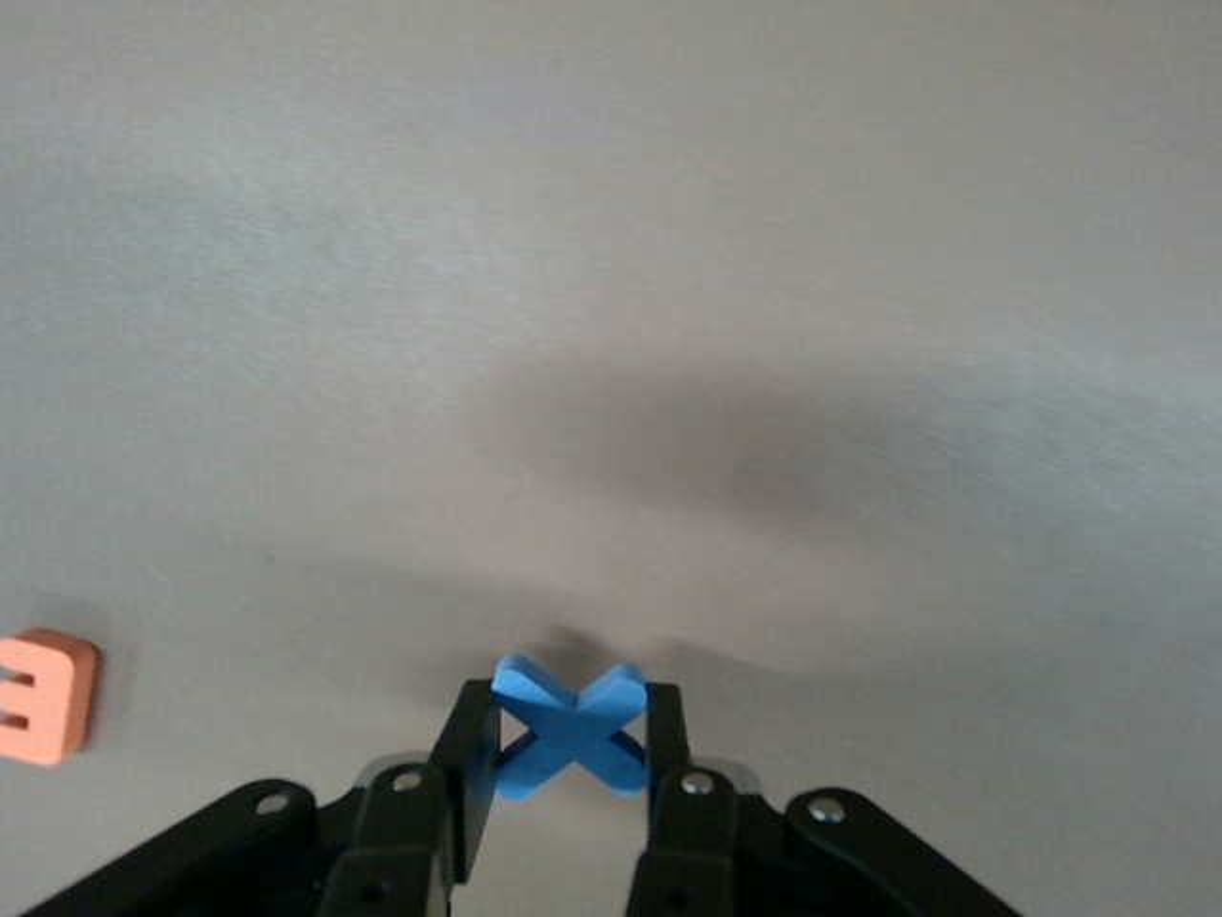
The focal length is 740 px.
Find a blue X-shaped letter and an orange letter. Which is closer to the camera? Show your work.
Blue X-shaped letter: at (575, 726), depth ≈ 15.0 cm
Orange letter: at (44, 698), depth ≈ 18.2 cm
Comparison: 15.0 < 18.2
Closer to the camera: blue X-shaped letter
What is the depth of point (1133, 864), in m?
0.187
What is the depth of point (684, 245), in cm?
16.8
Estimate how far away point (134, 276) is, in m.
0.173
